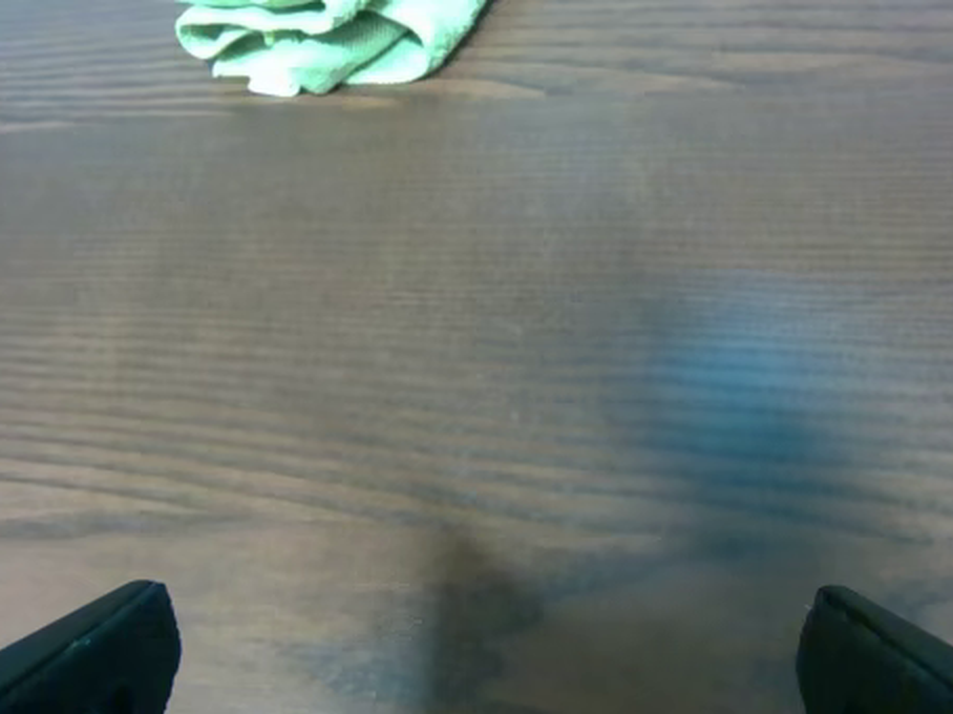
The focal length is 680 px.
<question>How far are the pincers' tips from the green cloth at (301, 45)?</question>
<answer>10.6 inches</answer>
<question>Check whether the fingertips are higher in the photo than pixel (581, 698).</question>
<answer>yes</answer>
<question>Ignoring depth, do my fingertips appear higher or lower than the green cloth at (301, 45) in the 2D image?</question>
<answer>lower</answer>
